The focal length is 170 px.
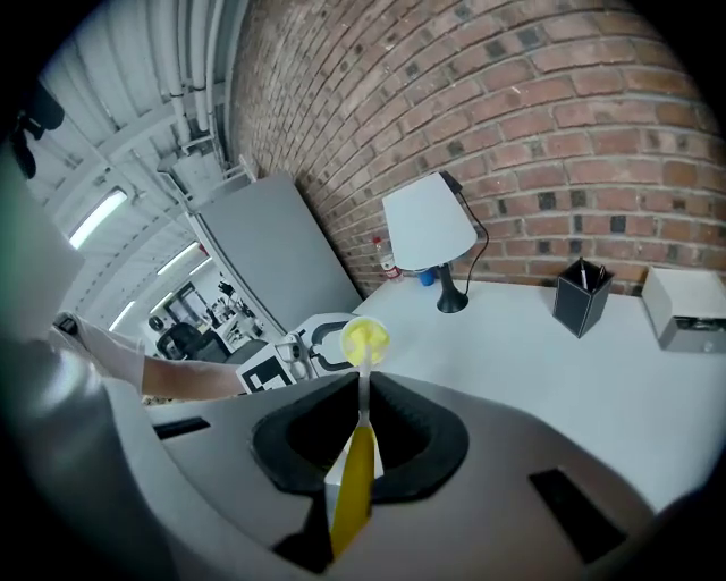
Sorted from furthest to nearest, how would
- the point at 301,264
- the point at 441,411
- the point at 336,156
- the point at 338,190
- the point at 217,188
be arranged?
the point at 217,188
the point at 301,264
the point at 338,190
the point at 336,156
the point at 441,411

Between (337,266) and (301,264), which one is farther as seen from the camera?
(337,266)

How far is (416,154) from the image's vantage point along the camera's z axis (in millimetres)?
405

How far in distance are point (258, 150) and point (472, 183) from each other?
1.454 meters

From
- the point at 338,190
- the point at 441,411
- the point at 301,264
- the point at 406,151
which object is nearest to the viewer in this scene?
the point at 441,411

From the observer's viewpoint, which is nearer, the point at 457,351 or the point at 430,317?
the point at 457,351

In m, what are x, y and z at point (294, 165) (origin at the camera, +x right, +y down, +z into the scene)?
(-0.402, -0.695, 0.806)

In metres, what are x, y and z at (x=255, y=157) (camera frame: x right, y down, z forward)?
(-0.885, -1.057, 1.042)

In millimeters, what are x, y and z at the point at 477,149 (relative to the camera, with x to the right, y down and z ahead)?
(263, -328, 296)

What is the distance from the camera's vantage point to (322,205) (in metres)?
0.883

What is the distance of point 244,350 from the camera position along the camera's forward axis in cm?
92.1

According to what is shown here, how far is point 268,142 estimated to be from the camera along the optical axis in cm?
81.2

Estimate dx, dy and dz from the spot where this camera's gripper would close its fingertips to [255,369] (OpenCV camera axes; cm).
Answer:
(-13.4, 5.1, 8.0)

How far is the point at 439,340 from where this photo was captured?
41.5 cm

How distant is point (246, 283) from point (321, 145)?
704 millimetres

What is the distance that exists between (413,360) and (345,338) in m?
0.252

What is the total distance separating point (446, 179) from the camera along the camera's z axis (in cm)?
33.4

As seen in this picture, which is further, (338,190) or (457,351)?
(338,190)

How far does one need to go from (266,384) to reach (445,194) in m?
0.443

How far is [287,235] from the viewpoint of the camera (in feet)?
2.698

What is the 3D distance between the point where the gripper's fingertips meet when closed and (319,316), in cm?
17.0

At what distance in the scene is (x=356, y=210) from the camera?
2.387ft

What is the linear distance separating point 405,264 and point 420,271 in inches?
9.29

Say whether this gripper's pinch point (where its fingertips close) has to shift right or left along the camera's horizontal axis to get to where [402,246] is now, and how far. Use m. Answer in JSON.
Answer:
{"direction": "right", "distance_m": 0.090}

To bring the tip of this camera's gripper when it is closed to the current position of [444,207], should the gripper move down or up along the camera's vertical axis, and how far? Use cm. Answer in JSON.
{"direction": "up", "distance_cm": 21.5}

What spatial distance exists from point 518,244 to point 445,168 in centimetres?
28.4

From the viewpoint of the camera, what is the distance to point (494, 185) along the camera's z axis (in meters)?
0.324
